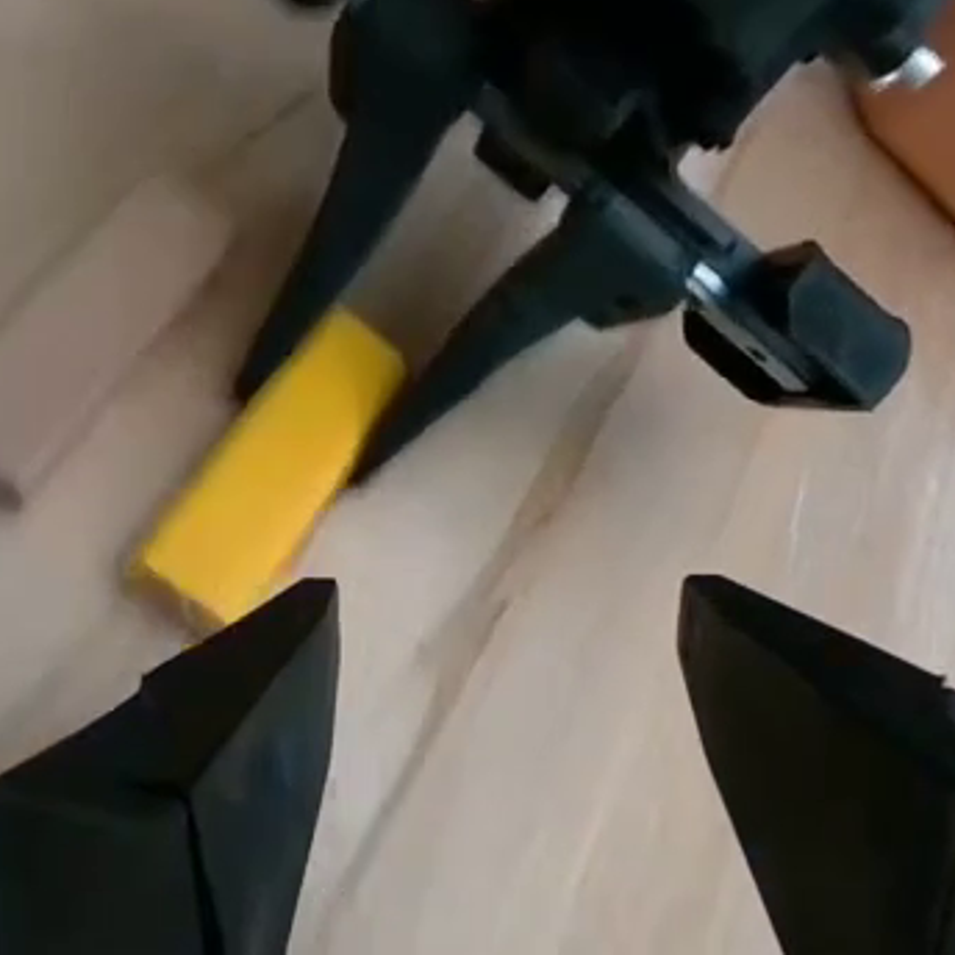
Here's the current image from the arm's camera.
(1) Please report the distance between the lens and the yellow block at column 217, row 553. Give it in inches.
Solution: Estimated at 6.7 inches.
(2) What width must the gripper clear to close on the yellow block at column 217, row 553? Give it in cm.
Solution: 2.5 centimeters wide.
